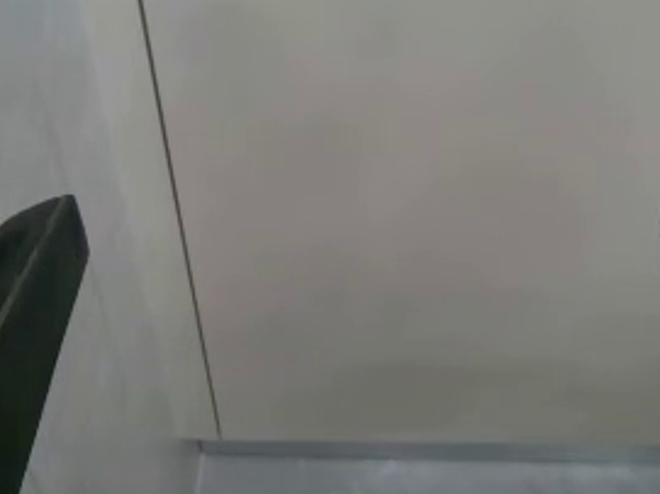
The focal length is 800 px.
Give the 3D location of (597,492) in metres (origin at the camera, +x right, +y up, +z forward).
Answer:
(0.251, -0.232, 0.739)

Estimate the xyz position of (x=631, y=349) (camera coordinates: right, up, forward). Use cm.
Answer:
(22.7, -7.7, 59.5)

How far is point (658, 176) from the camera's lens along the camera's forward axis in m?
0.502

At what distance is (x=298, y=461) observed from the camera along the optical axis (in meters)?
0.752

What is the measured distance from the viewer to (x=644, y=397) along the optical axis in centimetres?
63.1

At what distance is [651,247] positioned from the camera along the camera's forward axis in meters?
0.540

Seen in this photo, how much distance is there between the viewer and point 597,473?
0.752 meters

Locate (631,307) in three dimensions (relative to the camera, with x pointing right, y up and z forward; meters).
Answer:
(0.216, -0.044, 0.565)

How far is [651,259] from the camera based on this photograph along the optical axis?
0.545m

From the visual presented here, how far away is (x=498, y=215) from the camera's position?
1.742 feet

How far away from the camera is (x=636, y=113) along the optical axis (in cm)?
47.4

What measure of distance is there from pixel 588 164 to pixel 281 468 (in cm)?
41.7

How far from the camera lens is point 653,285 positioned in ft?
1.811
